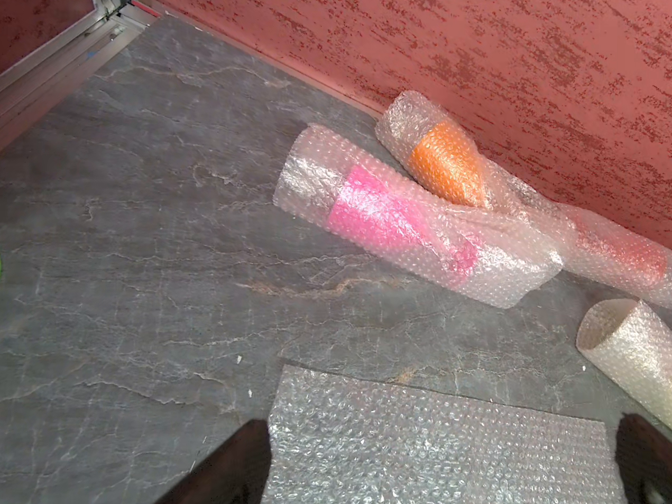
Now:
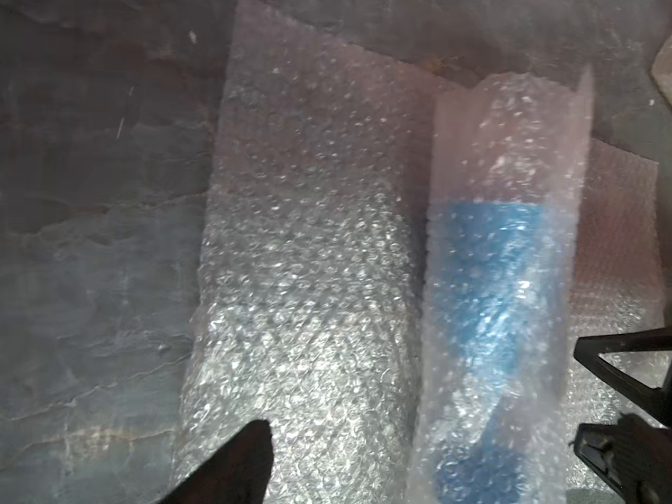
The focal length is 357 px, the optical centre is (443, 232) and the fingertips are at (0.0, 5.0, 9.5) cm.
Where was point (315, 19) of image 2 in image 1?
[329, 363]
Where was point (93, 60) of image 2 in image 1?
[187, 422]
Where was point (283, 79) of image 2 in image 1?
[303, 415]
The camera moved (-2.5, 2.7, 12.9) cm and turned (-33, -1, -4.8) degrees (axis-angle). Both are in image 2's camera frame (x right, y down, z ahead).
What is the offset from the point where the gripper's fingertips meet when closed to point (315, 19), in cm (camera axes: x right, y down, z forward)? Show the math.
Same point in image 1: (329, 363)
Lens distortion: small, but non-square pixels can throw off triangulation
Estimated depth ≈ 22.0 cm
Right of the camera ≈ -7.9 cm
Down from the camera ≈ -12.3 cm
From the fingertips = (right, down, depth) − fingertips = (-7.9, -12.3, 22.0) − (0.0, 5.0, 9.5) = (-7.9, -17.3, 12.5) cm
Is that point where the fingertips would close? no
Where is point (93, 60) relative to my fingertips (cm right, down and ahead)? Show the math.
Same point in image 1: (187, 422)
Lens distortion: small
Without the rotation = (187, 422) rotated by (33, 1, 4.8) degrees = (216, 182)
Shift in x = 216 − 93 = 123 px
Pixels from centre = 216 − 443 = -227 px
Depth = (focal length × move right − pixels from centre × move ahead) ÷ shift = (357 × (-2.5) − (-227) × 12.9) ÷ 123 = (-892.5 − (-2928.3)) ÷ 123 = 2035.8 ÷ 123 = 16.6 cm
Right of the camera ≈ -16.4 cm
Down from the camera ≈ -7.6 cm
From the fingertips = (right, down, depth) − fingertips = (-16.4, -7.6, 16.6) − (0.0, 5.0, 9.5) = (-16.4, -12.6, 7.1) cm
Is that point where the fingertips would close? no
